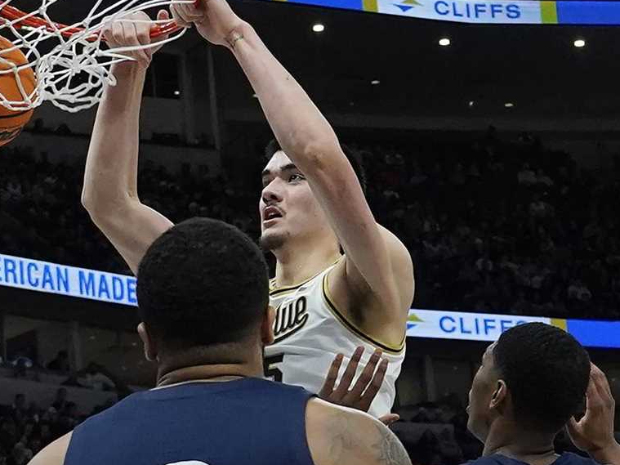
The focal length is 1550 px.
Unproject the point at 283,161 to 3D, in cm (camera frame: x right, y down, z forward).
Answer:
(-7, -17, 374)

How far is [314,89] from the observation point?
24602 millimetres

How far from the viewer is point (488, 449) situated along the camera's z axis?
9.84 ft

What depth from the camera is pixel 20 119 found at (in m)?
3.98

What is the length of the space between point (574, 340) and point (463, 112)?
22.7 metres

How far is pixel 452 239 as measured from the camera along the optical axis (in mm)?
22087

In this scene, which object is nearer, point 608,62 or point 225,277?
point 225,277

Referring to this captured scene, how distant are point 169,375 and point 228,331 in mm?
104

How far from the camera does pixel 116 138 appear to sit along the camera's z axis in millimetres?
3855

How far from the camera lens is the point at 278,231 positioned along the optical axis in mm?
3666

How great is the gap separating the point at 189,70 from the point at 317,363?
67.0ft

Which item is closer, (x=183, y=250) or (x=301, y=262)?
(x=183, y=250)

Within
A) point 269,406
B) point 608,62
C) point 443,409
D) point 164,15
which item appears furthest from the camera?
point 608,62

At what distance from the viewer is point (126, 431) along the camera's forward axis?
2086 millimetres

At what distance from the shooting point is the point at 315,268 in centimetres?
368

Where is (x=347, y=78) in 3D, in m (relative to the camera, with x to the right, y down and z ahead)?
(0.59, -2.43, 24.36)

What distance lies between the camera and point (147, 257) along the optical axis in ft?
7.16

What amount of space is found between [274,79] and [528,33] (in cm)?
1982

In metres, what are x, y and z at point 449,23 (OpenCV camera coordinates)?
(1.95, -2.91, 21.54)

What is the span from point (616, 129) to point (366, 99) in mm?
4549

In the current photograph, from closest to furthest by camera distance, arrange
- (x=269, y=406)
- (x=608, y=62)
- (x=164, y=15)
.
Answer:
(x=269, y=406) → (x=164, y=15) → (x=608, y=62)

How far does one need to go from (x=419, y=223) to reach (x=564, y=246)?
232 cm

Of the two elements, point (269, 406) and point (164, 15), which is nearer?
point (269, 406)
